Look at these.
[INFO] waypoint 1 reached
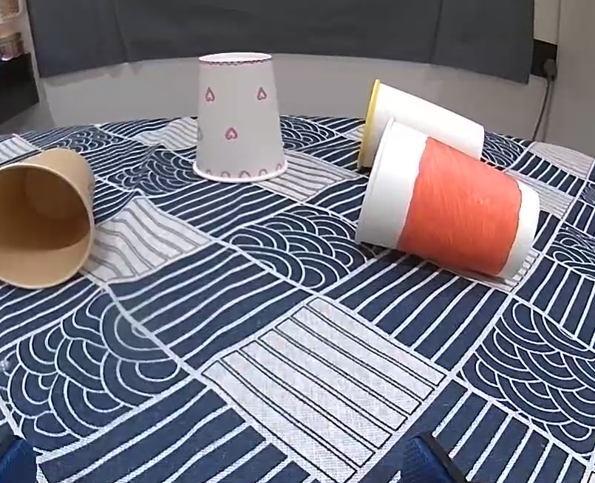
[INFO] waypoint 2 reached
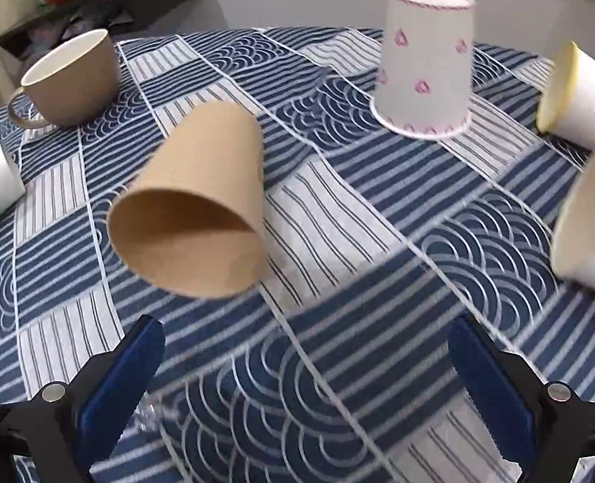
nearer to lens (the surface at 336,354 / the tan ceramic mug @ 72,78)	The surface at 336,354.
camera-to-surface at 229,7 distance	83cm.
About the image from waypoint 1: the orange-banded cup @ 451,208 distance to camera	22cm.
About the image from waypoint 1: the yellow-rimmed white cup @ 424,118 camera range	32cm.
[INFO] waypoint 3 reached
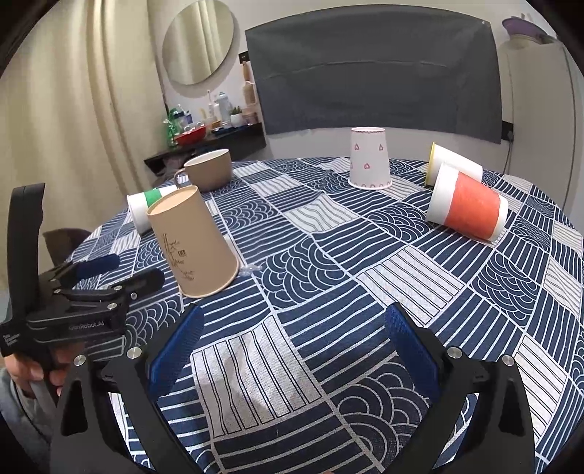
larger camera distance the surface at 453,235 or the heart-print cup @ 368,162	The heart-print cup @ 368,162.
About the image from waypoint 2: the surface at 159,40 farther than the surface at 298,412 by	25cm.
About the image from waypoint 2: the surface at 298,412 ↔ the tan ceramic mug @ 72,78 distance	31cm.
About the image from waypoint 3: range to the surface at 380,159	30cm.
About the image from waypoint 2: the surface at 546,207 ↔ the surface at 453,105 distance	9cm.
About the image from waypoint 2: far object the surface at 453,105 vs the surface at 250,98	The surface at 250,98.
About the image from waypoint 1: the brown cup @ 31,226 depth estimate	24cm.
